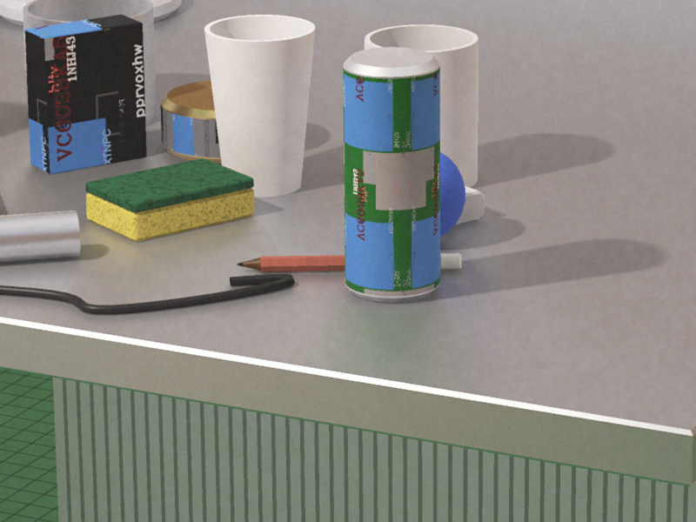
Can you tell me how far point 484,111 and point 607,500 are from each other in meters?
0.93

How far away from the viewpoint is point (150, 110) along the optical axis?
6.799 feet

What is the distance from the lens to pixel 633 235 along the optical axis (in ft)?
6.01

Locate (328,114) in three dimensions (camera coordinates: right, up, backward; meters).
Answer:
(-0.013, 0.098, -2.092)

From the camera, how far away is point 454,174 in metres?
1.80

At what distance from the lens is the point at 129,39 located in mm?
1968

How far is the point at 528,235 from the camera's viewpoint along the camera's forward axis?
1835 millimetres

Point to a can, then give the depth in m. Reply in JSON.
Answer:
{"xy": [391, 174], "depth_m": 1.694}

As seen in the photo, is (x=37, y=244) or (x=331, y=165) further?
(x=331, y=165)

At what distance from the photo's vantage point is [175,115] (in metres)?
1.98

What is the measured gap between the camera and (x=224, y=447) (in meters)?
3.13

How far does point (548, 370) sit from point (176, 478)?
158.8cm

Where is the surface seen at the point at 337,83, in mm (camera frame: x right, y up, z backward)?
(-8, 123, -2167)

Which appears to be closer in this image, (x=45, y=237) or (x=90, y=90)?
(x=45, y=237)

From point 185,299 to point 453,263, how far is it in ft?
0.53

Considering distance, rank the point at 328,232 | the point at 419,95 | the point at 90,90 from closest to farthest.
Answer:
the point at 419,95, the point at 328,232, the point at 90,90

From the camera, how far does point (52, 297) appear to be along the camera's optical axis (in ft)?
5.67

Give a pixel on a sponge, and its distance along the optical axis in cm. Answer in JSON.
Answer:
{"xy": [170, 199], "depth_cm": 183.5}

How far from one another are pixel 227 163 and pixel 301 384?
0.32 metres
